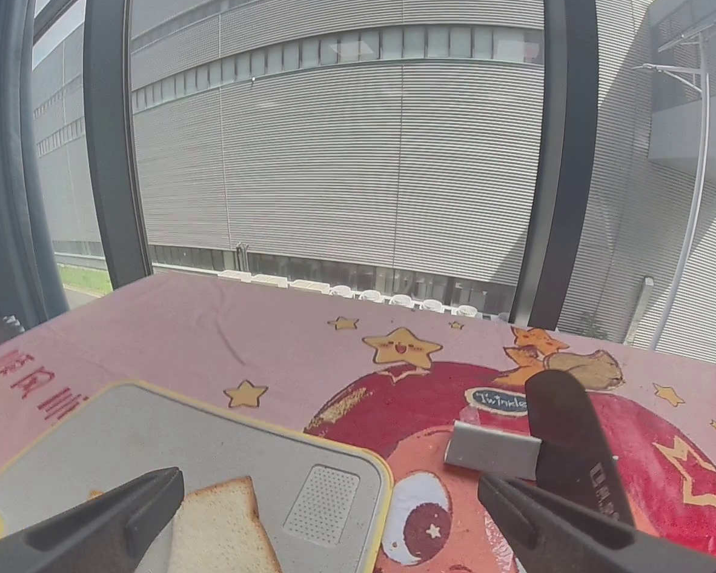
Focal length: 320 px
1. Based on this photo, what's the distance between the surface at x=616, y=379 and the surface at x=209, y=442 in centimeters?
39.7 cm
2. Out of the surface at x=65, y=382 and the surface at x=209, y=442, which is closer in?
The surface at x=209, y=442
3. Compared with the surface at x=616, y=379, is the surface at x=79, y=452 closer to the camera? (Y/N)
Y
